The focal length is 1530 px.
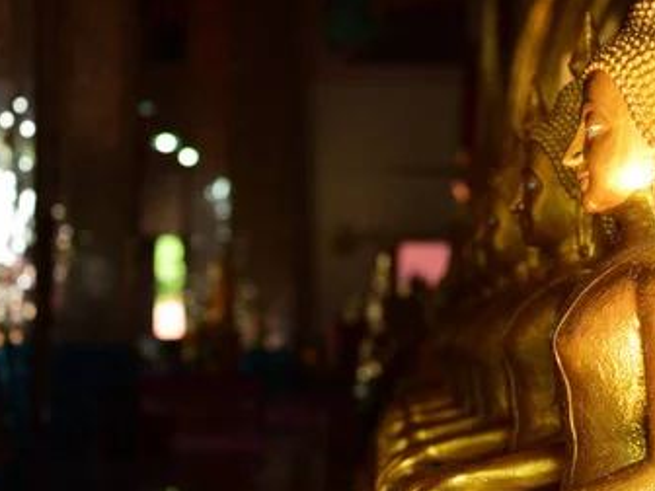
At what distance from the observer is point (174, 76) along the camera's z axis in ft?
73.2

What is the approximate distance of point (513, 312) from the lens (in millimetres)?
3179

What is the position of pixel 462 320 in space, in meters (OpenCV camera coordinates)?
(0.40, 0.22, 4.55)

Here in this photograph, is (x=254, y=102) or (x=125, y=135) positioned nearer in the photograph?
(x=125, y=135)

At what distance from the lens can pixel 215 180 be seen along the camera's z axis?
67.8 feet

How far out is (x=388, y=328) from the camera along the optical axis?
11.7 meters

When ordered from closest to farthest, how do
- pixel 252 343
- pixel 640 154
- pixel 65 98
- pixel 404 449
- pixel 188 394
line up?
1. pixel 640 154
2. pixel 404 449
3. pixel 65 98
4. pixel 188 394
5. pixel 252 343

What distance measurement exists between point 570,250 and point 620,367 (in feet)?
3.20

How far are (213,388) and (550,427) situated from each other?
40.1 feet

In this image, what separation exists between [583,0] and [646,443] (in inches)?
164

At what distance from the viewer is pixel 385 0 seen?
23.6m

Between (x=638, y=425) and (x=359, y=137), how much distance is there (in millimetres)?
21148

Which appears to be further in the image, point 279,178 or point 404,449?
point 279,178

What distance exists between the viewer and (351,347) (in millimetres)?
17730

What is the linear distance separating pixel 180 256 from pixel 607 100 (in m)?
18.7

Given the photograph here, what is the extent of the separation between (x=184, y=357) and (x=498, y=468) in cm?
1527

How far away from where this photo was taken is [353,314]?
20624 mm

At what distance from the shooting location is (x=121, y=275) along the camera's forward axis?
11.5m

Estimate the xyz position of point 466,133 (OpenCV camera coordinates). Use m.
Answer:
(1.28, -1.03, 13.97)

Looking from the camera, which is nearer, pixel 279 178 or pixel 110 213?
pixel 110 213

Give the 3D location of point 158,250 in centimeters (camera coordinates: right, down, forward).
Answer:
(-227, 7, 2074)

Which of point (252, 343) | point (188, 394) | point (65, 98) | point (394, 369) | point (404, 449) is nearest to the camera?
point (404, 449)

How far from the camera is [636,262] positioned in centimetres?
211
